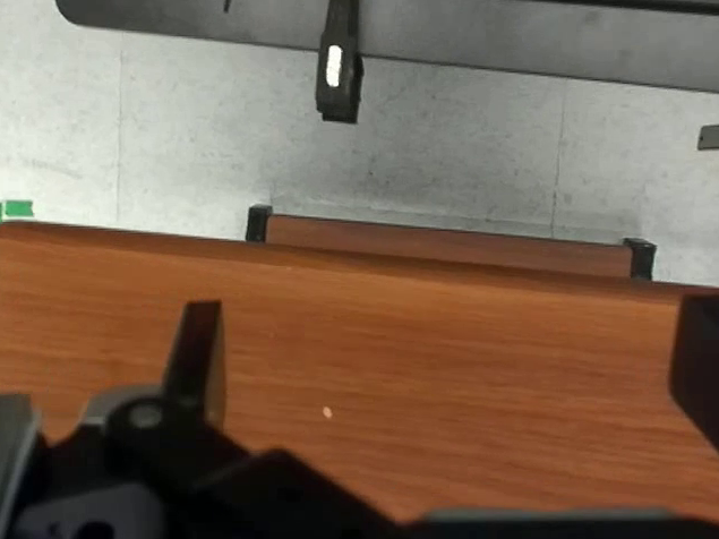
Query: please estimate depth for pixel x=208, y=428
No need to be exact.
Result: 0.11 m
Query: How far do you reckon pixel x=382, y=28 is from pixel x=26, y=101? No need to be exact.
Result: 0.94 m
Query: How far is pixel x=152, y=191 located from pixel x=208, y=428? No need to be exact.
Result: 1.17 m
